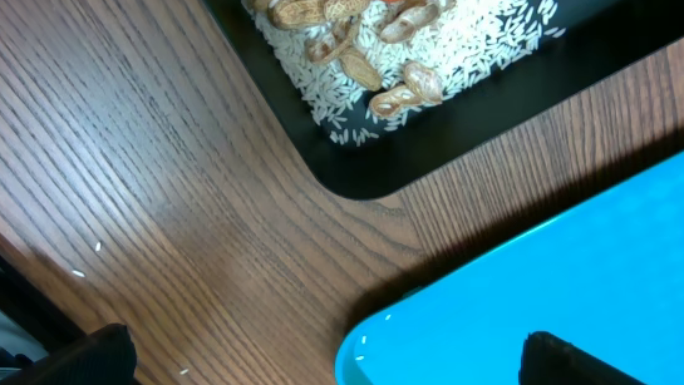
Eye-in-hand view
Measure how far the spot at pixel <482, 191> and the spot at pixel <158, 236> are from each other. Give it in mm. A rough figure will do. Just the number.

175

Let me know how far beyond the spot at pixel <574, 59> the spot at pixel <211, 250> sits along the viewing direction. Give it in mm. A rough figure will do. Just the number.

44

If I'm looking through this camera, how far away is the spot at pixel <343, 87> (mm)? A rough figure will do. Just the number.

186

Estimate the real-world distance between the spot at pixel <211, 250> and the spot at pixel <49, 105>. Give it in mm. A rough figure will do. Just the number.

102

